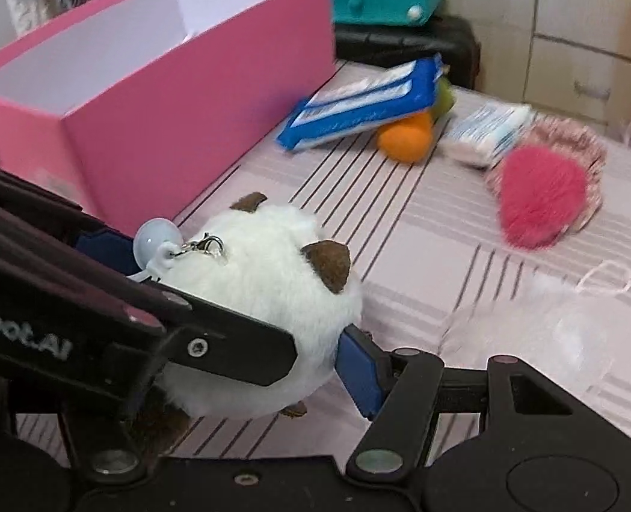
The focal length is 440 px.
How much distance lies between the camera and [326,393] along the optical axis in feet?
0.70

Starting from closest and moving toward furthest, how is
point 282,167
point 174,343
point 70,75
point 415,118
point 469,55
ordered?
point 174,343, point 415,118, point 282,167, point 70,75, point 469,55

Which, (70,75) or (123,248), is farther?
(70,75)

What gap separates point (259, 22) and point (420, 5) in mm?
641

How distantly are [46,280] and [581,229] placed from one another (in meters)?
0.32

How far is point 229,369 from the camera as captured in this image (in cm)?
11.3

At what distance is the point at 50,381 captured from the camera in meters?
0.06

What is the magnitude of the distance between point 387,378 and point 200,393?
57 mm

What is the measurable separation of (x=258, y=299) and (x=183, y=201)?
0.624 ft

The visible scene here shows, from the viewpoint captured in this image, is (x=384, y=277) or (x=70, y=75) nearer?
(x=384, y=277)

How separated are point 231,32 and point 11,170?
207 mm

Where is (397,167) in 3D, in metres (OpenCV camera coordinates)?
(0.063, -0.065, 0.330)

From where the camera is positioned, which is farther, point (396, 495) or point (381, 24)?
point (381, 24)

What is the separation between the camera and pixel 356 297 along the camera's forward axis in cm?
15.0

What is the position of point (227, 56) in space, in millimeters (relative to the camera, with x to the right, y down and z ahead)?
(-57, -135, 278)

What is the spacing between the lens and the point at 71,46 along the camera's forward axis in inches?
13.98

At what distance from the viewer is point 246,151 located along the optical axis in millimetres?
350

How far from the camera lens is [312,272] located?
0.466 ft

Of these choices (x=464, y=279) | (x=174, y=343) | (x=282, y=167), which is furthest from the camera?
(x=282, y=167)

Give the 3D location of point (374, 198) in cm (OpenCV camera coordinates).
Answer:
(4.1, -4.0, 30.9)

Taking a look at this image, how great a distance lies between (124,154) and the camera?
236mm

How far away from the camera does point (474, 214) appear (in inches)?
11.56

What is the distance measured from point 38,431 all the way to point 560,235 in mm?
345
